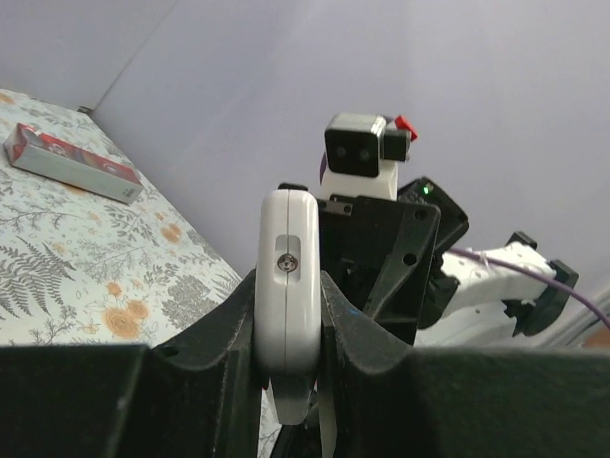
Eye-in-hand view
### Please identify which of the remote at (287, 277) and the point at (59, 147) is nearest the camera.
The remote at (287, 277).

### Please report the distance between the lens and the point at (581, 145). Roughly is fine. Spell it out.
Seventy-three centimetres.

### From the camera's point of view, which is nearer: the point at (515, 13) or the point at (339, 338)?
The point at (339, 338).

